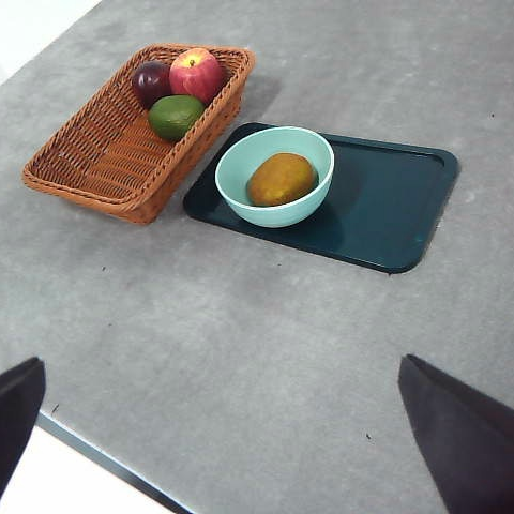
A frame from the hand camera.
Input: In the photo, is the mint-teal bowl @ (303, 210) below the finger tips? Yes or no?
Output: no
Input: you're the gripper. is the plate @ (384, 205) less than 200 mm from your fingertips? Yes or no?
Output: no
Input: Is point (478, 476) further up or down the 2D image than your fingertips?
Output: down
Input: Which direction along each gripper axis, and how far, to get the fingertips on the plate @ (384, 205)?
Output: 165 mm right, 57 mm down, 369 mm forward
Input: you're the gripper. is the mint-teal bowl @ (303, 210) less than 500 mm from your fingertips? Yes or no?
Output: yes
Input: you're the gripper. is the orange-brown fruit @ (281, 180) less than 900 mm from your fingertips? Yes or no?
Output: yes
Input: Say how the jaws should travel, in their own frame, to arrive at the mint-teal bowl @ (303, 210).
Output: 76 mm right, 51 mm down, 329 mm forward
